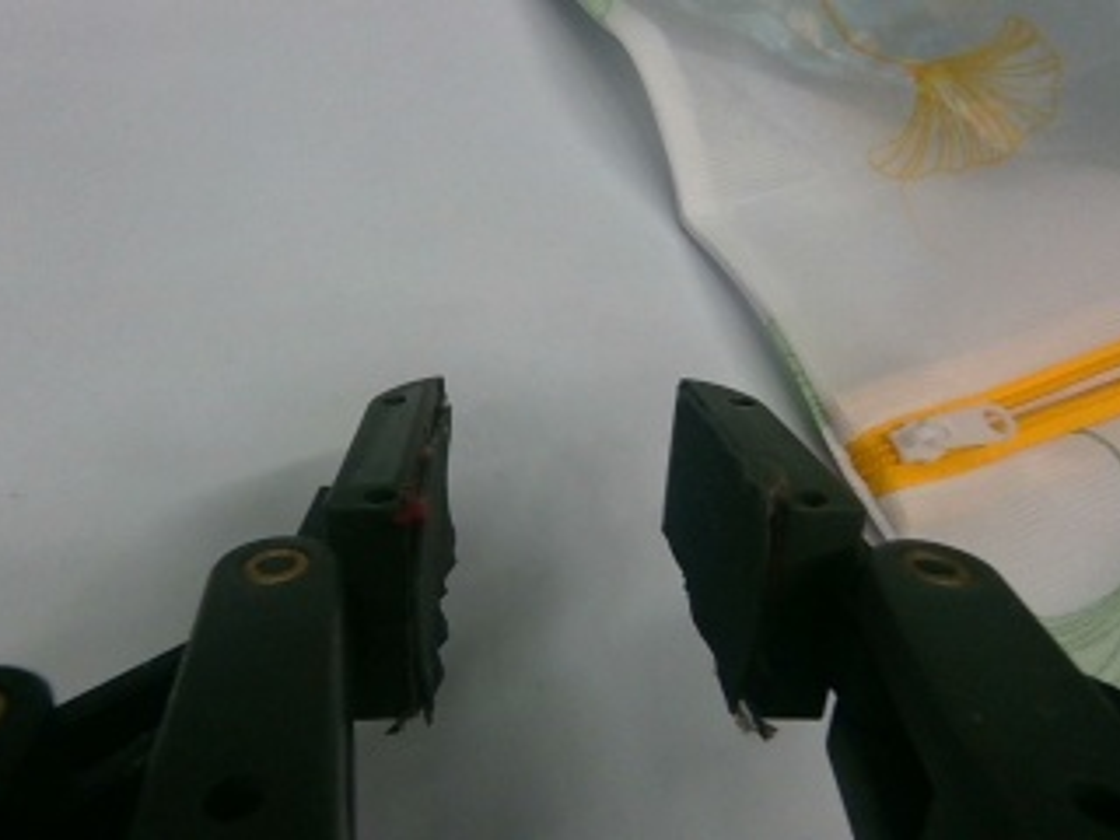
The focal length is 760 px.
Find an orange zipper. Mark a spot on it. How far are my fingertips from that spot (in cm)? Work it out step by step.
Where the fingertips would meet: at (558, 433), depth ≈ 11.2 cm
Orange zipper: at (1079, 383), depth ≈ 16.5 cm
Ahead = object depth − fingertip depth = 16.5 − 11.2 = 5.3 cm
Right of the fingertips ≈ 11.9 cm
Down from the fingertips ≈ -1.0 cm
Total distance = √(ahead² + right² + down²) = √(5.3² + 11.9² + (-1.0)²) = 13.1 cm
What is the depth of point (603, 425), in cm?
15.4
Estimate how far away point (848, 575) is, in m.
0.074
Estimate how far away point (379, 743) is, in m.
0.124
